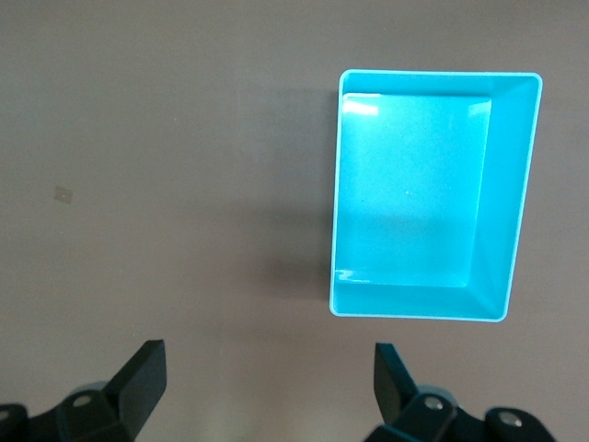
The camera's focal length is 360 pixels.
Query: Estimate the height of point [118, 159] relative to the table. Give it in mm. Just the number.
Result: 0
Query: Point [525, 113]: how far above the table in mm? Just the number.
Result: 85
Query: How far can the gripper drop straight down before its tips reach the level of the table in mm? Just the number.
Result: 407
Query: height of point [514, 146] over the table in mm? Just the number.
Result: 71
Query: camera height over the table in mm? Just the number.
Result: 556
